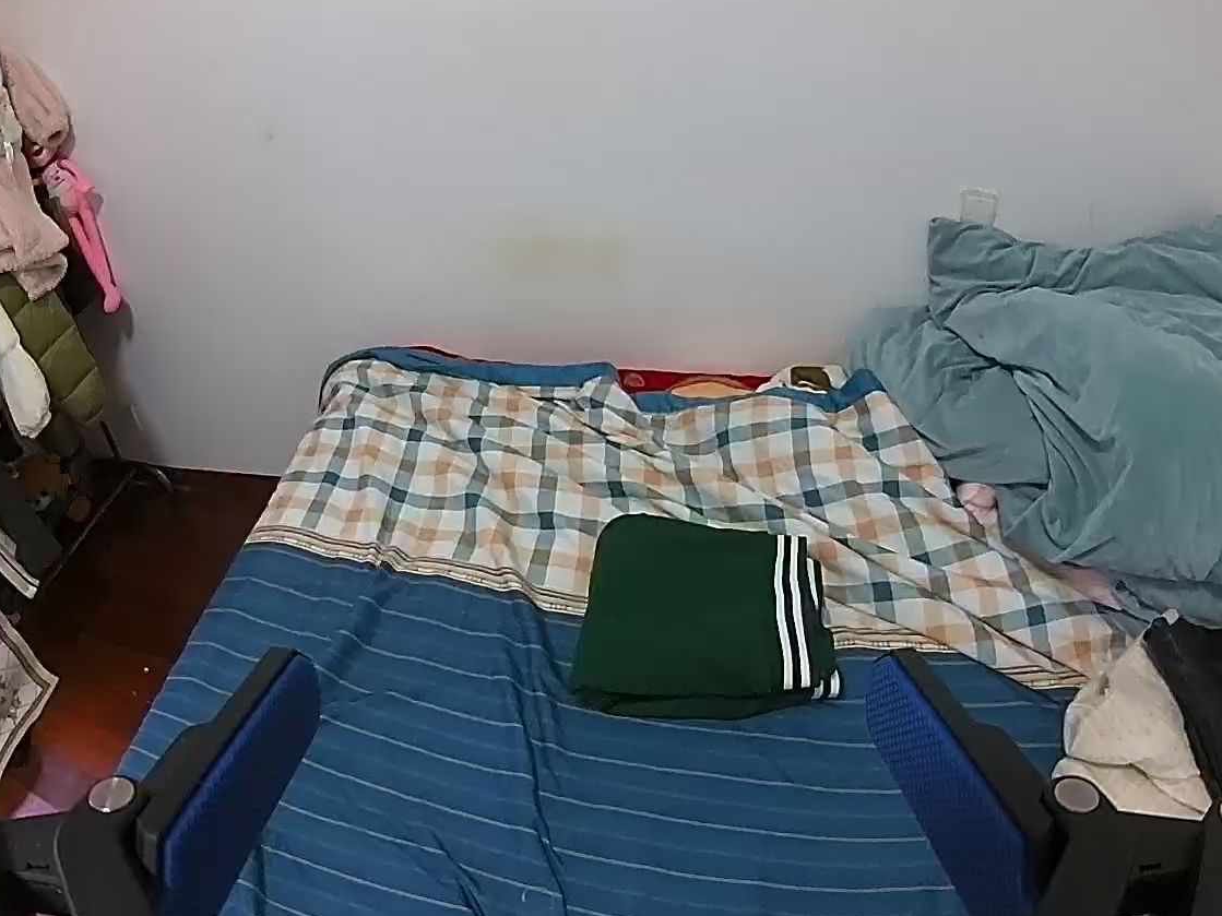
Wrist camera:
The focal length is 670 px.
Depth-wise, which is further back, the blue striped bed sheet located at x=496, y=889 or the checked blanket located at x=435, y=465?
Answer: The checked blanket
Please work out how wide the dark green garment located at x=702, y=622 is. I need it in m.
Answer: 0.30m
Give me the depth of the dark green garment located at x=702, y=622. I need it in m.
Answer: 0.77m
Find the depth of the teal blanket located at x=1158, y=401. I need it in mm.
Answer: 625mm
